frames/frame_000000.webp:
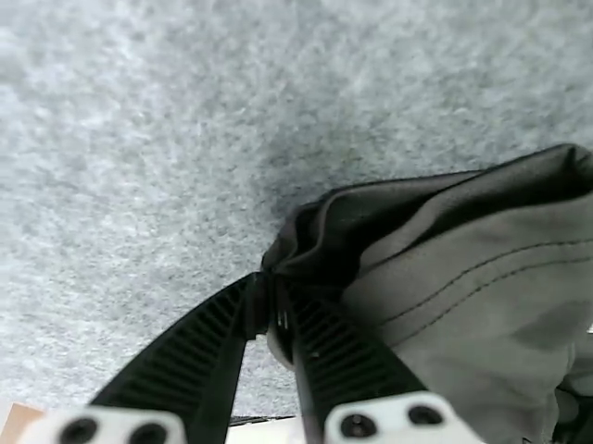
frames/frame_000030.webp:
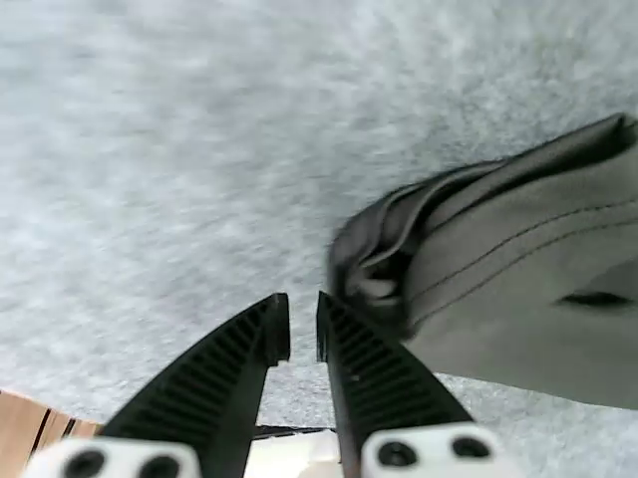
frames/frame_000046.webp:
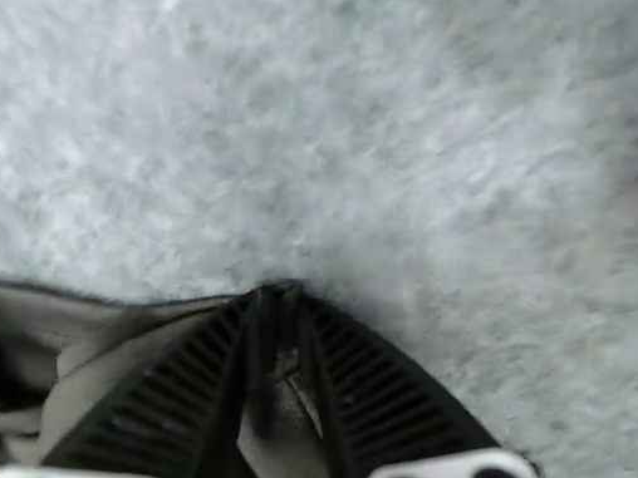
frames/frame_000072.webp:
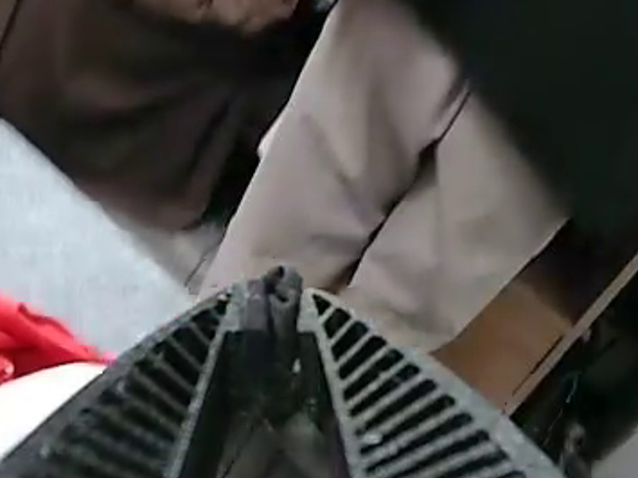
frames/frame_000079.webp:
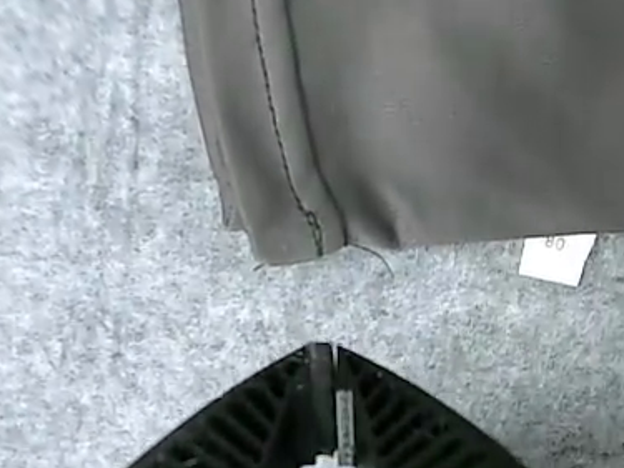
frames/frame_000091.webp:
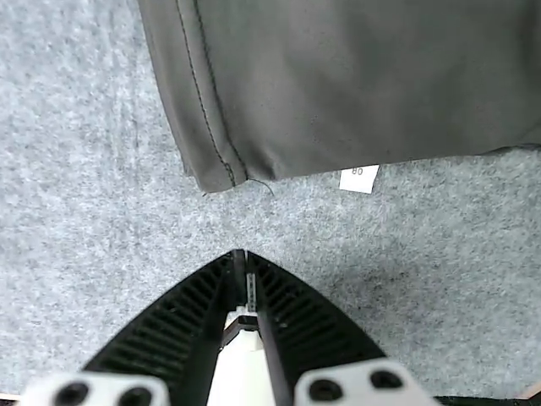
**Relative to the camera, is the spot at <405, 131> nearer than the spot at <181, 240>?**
Yes

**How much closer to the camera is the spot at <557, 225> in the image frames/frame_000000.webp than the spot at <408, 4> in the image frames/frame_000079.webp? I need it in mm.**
48 mm

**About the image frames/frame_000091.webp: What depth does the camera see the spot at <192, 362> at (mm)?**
83 mm

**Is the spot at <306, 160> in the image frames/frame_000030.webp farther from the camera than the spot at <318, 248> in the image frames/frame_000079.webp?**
No

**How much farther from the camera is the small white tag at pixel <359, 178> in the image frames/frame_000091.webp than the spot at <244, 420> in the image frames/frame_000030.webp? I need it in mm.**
80 mm

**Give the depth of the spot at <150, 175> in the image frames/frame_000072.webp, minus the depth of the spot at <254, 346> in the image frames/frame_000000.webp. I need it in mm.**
1400 mm

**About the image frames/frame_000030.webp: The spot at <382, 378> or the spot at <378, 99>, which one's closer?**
The spot at <382, 378>

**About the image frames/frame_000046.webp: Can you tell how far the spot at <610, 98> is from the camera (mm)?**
93 mm

